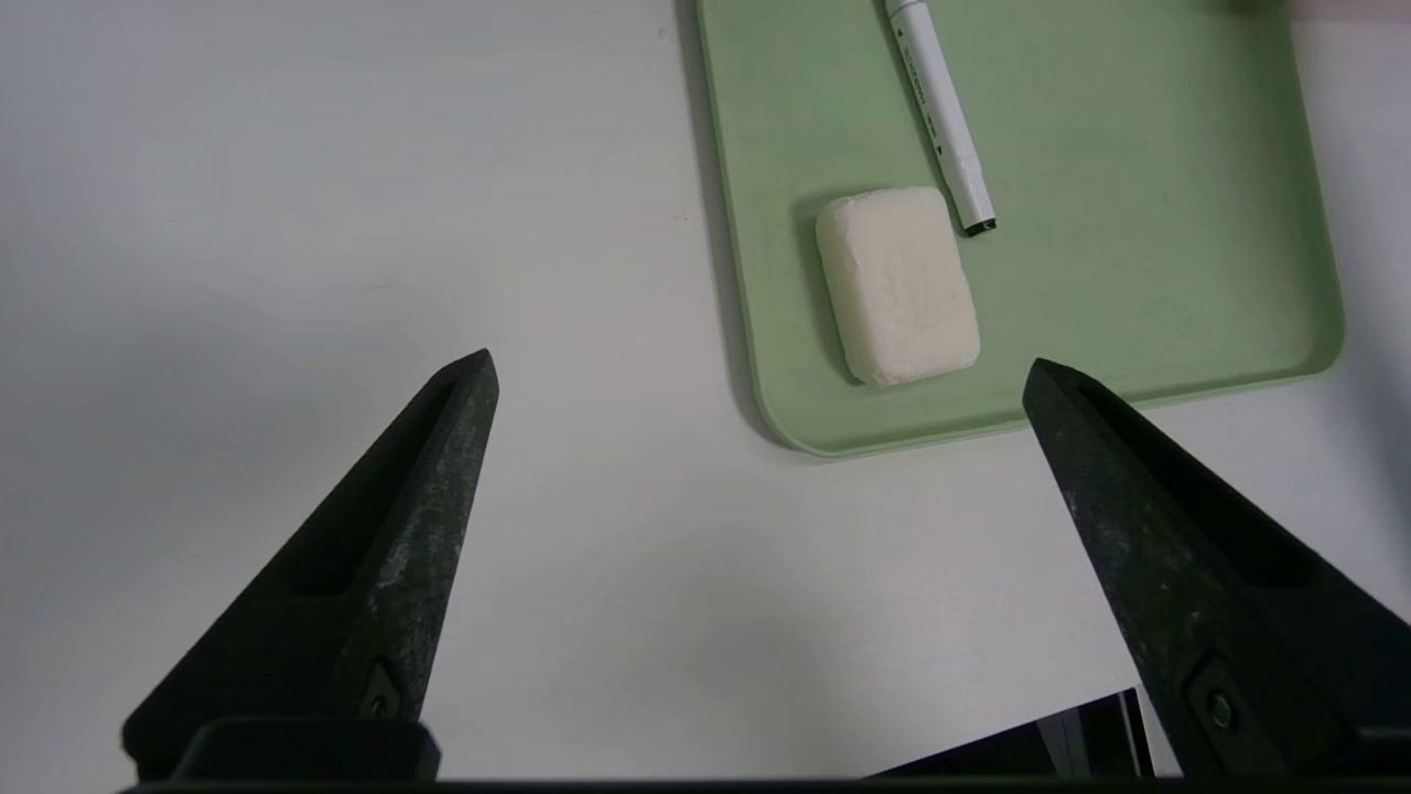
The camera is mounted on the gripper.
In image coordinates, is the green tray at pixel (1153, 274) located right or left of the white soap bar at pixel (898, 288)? right
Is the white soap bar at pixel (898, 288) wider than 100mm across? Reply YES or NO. NO.
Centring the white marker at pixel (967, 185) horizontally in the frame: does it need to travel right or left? left
